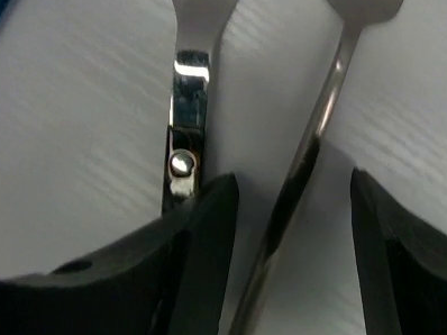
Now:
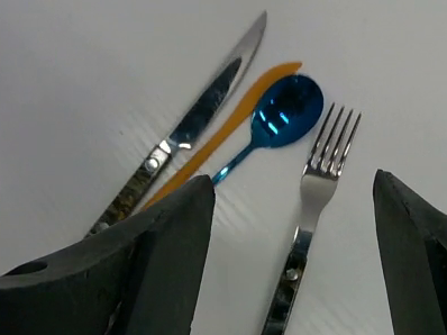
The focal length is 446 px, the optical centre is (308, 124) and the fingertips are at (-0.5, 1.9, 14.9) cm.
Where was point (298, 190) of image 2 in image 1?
out of view
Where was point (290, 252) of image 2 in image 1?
[173, 125]
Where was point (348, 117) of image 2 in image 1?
out of view
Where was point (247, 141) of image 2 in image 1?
out of view
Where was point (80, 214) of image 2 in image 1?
out of view
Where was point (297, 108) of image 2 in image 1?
out of view
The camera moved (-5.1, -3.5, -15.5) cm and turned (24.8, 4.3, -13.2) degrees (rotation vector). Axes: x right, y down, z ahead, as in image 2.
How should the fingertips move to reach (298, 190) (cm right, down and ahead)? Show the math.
Match in image 1: out of view, so can't triangulate
Depth ≈ 29.7 cm
Right of the camera = (x - centre x) * depth / focal length = (298 - 308) * 29.7 / 446 = -0.7 cm
Down from the camera = (y - centre y) * depth / focal length = (190 - 124) * 29.7 / 446 = 4.4 cm
Offset = (right, down, depth) - fingertips = (-0.7, 4.4, 29.7) - (-0.5, 1.9, 14.9) = (-0.2, 2.5, 14.8) cm
Between the fingers? no
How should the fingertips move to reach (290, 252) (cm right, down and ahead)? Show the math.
Match in image 1: (173, 125)
Lens distortion: small
Corrected for the turn = (173, 125) rotated by (-24.8, -4.3, 13.2) degrees = (102, 292)
Parallax in x = 102 - 290 = -188 px
Pixels from centre = 102 - 308 = -206 px
Depth = (focal length * move right - pixels from centre * move ahead) / parallax = (446 * (-5.1) - (-206) * (-15.5)) / (-188) = (-2274.6 - 3193) / (-188) = -5467.6 / (-188) = 29.1 cm
Right of the camera = (x - centre x) * depth / focal length = (290 - 308) * 29.1 / 446 = -1.2 cm
Down from the camera = (y - centre y) * depth / focal length = (252 - 124) * 29.1 / 446 = 8.4 cm
Offset = (right, down, depth) - fingertips = (-1.2, 8.4, 29.1) - (-0.5, 1.9, 14.9) = (-0.7, 6.5, 14.2) cm
Between the fingers? no
